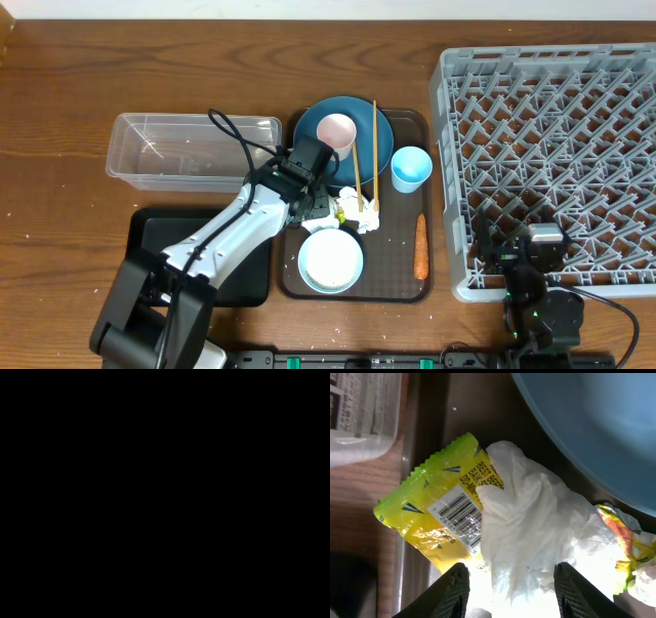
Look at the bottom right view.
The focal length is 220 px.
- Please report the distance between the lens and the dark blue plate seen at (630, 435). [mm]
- about 117 millimetres
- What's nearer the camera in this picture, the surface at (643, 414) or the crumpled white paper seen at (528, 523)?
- the crumpled white paper seen at (528, 523)
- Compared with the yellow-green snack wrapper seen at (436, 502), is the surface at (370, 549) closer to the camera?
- no
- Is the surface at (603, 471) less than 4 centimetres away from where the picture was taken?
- no
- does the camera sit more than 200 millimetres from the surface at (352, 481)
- no
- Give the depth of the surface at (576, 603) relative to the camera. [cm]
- about 6.4 centimetres
